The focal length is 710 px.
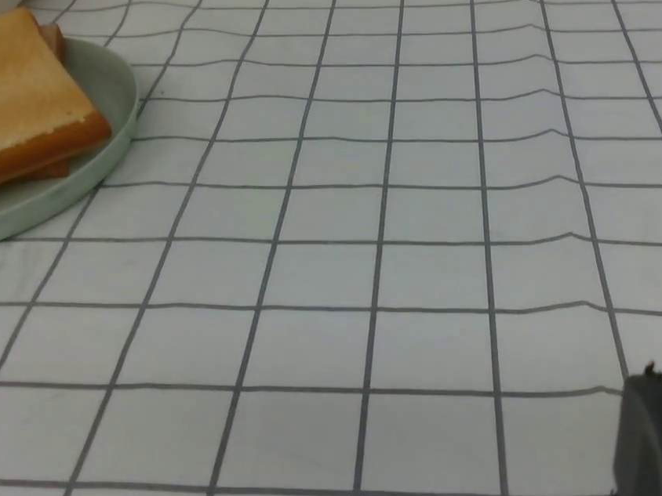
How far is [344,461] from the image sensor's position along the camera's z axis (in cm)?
24.1

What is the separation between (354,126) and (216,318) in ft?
0.48

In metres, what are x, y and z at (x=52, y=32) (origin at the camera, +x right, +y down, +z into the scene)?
(-0.158, -0.123, 0.424)

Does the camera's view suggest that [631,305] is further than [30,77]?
No

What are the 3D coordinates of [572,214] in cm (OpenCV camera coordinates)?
(11.1, -1.6, 32.0)

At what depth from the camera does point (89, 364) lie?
0.933ft

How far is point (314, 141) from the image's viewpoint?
381mm

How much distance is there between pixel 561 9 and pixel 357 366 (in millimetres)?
320

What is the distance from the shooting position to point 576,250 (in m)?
0.30

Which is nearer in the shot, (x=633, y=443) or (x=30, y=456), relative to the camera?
(x=633, y=443)

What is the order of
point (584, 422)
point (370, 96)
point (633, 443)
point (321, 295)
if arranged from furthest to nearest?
point (370, 96) > point (321, 295) > point (584, 422) > point (633, 443)

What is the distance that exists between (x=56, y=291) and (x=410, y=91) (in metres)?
0.22

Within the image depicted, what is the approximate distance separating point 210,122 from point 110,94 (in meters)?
0.06

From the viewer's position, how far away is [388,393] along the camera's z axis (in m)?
0.26

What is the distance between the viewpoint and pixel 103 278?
319mm

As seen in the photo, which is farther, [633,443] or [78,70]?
[78,70]

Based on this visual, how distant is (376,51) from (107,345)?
25.4 centimetres

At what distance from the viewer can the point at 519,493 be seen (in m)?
0.23

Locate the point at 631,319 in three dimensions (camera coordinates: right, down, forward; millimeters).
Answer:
(118, 28, 272)

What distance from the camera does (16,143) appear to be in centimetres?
34.2

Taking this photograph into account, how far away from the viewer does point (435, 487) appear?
0.756 ft

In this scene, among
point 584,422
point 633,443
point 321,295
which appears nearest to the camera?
point 633,443

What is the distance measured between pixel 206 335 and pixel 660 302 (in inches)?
7.17
